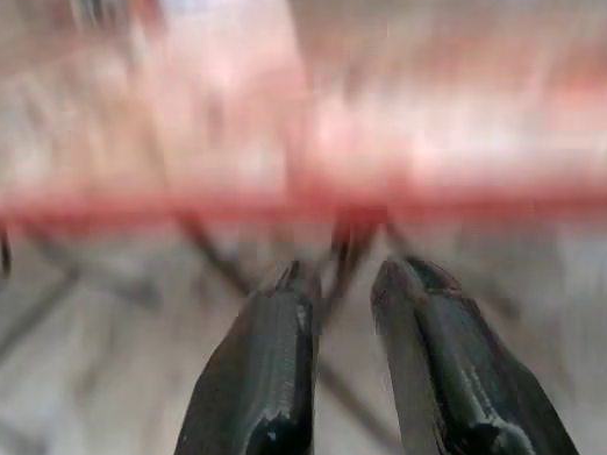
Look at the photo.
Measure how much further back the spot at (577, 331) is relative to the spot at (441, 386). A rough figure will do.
about 88 cm
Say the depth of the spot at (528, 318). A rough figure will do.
about 98 cm
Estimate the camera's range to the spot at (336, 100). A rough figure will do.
about 24 cm
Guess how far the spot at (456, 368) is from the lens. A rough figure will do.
about 6 cm
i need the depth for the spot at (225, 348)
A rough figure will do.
about 7 cm
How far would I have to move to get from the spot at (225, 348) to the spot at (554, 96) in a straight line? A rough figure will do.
about 20 cm
